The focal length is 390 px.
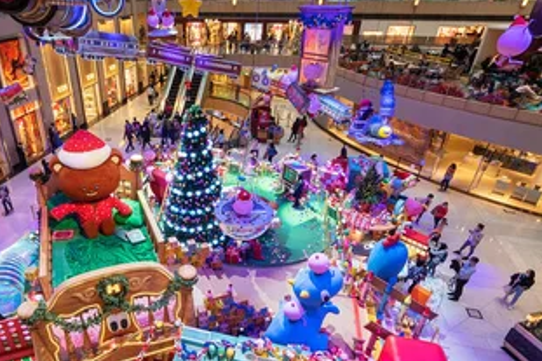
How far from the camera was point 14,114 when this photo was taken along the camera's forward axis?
13397mm

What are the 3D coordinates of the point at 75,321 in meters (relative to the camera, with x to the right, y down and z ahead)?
(-2.93, 2.12, 5.27)

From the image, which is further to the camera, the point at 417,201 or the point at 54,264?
the point at 417,201

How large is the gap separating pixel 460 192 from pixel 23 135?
654 inches

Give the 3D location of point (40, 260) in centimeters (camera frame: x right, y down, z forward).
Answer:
(-437, 152, 662)

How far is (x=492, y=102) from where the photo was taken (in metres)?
14.8

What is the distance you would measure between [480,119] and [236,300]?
11.0 metres

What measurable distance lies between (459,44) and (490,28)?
7819mm

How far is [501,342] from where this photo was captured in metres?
9.14

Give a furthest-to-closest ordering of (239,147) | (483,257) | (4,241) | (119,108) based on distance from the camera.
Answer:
1. (119,108)
2. (239,147)
3. (483,257)
4. (4,241)

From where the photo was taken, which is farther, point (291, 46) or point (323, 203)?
point (291, 46)

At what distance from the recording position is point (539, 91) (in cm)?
1474

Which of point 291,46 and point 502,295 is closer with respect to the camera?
point 502,295

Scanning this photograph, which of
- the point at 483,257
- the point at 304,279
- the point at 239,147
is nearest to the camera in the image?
the point at 304,279

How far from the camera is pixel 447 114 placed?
1569 cm

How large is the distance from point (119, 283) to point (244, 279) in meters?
4.53

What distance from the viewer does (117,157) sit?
319 inches

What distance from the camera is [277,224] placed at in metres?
10.7

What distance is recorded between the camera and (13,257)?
25.8 feet

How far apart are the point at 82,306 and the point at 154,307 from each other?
1102 millimetres

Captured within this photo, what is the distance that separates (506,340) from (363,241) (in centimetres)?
357

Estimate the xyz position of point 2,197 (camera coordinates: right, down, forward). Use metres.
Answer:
(-8.43, 0.53, 10.84)

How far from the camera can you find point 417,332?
8.42m
